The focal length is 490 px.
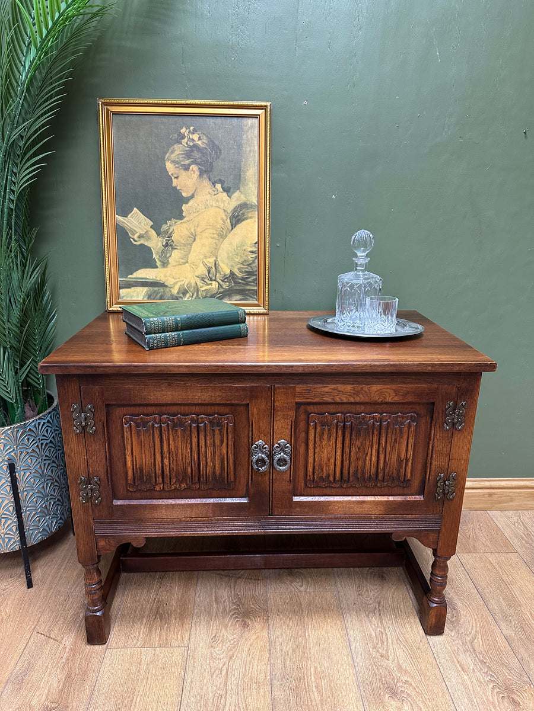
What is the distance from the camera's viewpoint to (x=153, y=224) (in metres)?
1.75

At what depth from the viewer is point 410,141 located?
5.83 ft

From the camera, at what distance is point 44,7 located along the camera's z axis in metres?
1.39

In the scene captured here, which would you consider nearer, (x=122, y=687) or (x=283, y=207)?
(x=122, y=687)

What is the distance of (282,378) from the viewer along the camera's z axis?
1332 mm

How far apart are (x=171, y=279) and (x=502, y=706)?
1.65m

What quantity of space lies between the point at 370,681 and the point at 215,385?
37.5 inches

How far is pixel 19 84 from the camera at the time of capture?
4.89ft

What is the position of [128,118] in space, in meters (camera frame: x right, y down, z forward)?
(-0.48, -0.82, 1.68)

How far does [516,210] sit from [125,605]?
2015mm

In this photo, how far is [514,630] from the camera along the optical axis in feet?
5.18

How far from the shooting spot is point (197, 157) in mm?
1715

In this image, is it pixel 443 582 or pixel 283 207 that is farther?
pixel 283 207

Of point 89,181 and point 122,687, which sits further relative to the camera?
point 89,181

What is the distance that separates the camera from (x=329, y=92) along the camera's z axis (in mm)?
1721

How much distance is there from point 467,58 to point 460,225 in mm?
571

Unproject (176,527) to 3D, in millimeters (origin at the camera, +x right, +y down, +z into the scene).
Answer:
(-267, 507, 1441)

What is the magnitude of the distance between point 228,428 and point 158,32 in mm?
1352

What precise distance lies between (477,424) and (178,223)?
4.89 ft

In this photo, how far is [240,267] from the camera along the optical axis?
1799mm

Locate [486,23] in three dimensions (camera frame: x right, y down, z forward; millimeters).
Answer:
(764, -1159, 1701)
